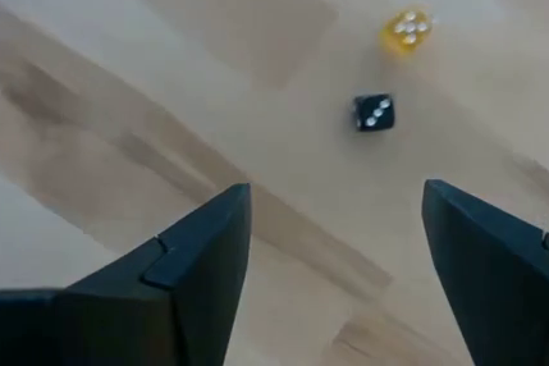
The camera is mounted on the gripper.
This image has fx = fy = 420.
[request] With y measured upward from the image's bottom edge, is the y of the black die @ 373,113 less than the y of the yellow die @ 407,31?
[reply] yes
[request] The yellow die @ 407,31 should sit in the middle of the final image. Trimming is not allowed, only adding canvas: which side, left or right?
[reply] right
